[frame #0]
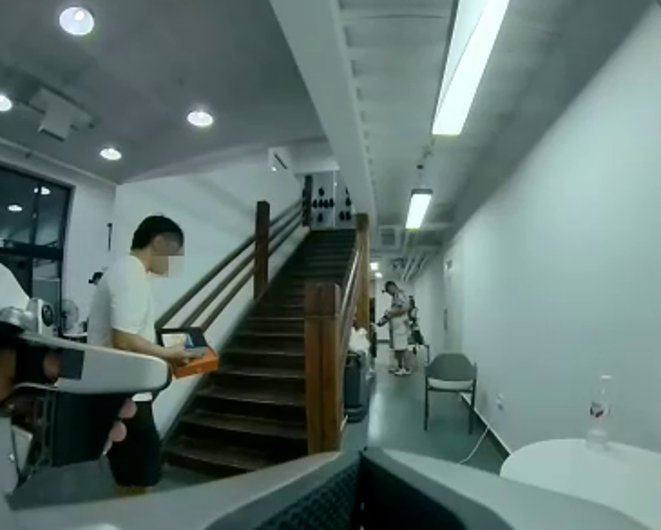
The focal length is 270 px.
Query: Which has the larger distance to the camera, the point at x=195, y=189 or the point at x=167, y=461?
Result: point at x=195, y=189
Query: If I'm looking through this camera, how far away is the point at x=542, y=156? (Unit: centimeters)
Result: 136
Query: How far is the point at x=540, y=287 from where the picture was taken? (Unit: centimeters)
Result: 140
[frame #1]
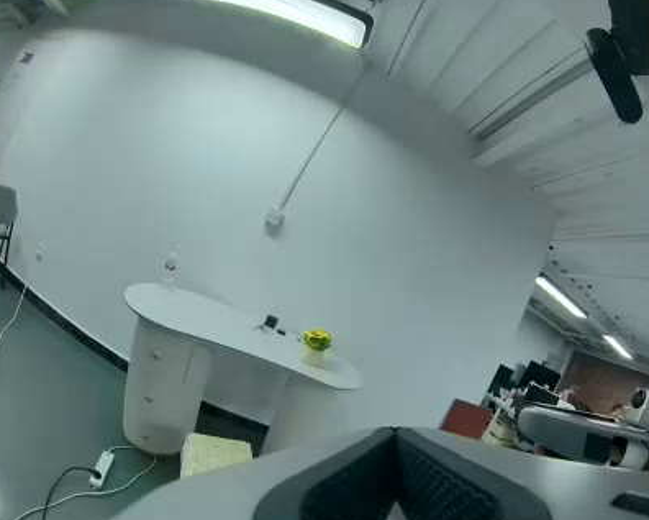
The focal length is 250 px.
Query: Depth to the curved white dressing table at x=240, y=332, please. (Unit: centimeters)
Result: 112
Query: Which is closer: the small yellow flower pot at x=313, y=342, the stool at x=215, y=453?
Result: stool
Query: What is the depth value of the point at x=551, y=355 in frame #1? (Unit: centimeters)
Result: 336
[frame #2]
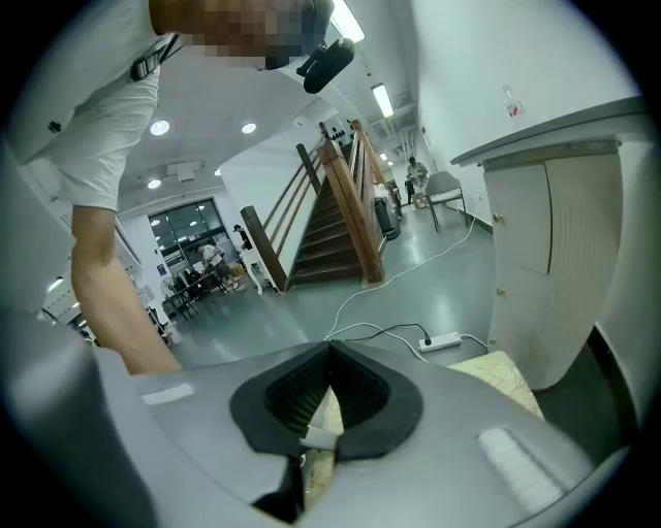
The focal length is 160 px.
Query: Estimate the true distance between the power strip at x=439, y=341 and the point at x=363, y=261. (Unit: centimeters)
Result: 95
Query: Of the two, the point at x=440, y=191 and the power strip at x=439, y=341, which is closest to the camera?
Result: power strip at x=439, y=341
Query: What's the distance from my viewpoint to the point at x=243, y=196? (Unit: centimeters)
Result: 205
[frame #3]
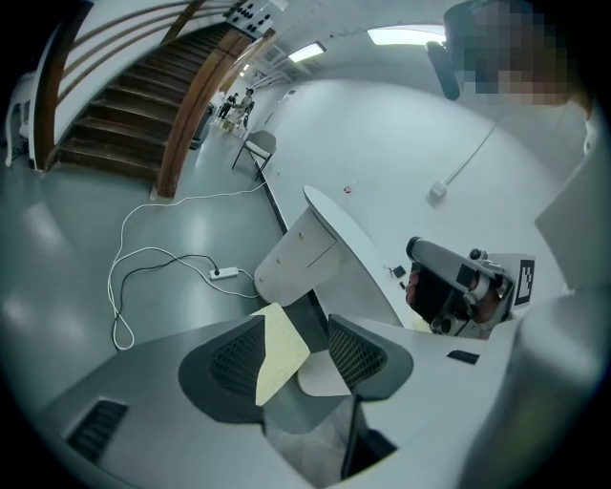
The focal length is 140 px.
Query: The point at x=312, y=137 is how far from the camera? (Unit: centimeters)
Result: 164
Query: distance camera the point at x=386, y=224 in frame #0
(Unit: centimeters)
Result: 424
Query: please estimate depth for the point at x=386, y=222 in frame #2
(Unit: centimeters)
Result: 253
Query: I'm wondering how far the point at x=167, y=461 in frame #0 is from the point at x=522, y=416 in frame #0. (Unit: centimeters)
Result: 262
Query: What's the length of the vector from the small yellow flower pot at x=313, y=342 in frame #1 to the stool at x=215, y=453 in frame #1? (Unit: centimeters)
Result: 59
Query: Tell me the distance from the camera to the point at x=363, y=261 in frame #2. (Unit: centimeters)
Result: 146
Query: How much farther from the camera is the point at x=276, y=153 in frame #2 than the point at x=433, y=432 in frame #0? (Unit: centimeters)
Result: 59
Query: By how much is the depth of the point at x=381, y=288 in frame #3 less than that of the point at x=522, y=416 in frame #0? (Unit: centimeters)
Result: 98
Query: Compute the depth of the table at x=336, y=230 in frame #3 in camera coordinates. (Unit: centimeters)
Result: 54
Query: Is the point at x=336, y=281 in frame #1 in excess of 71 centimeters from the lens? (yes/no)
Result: Yes
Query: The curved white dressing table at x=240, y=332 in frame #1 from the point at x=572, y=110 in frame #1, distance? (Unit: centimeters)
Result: 188
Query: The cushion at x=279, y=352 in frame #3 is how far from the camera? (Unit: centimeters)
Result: 40
